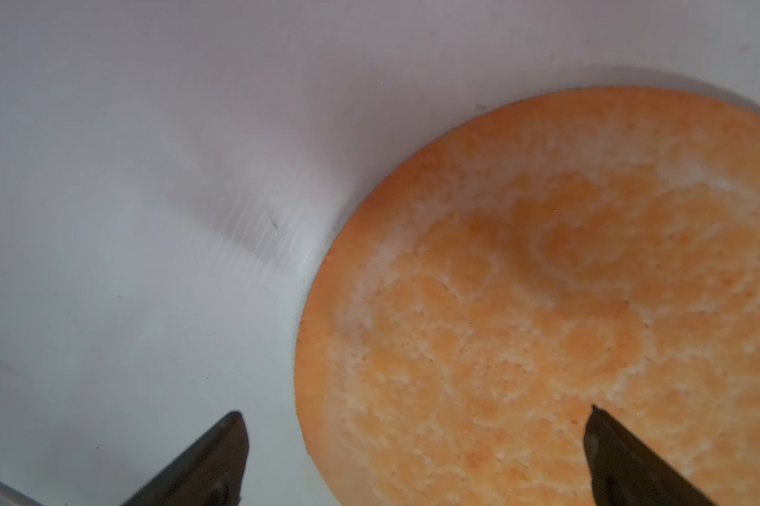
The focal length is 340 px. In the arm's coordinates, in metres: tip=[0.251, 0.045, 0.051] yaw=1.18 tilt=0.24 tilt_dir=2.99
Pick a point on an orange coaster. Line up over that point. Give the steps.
Orange coaster: pixel (583, 309)
Spot straight below the gripper: (416, 356)
Gap right in the image ≈ 0.058 m
Gap up in the image ≈ 0.021 m
Image right, in the arm's axes = (cos(yaw), sin(yaw)) = (cos(1.18), sin(1.18)) = (0.381, 0.925)
Image up, in the arm's axes = (-sin(yaw), cos(yaw)) = (-0.925, 0.381)
Move = gap right · image right + gap up · image up = 0.058 · (0.381, 0.925) + 0.021 · (-0.925, 0.381) = (0.003, 0.062) m
Goal = tip + move = (0.251, 0.045) + (0.003, 0.062) = (0.254, 0.107) m
Length of the move = √(0.003² + 0.062²) = 0.062 m
Lined up before the move (within 0.02 m)? 0.062 ≥ 0.02, so no
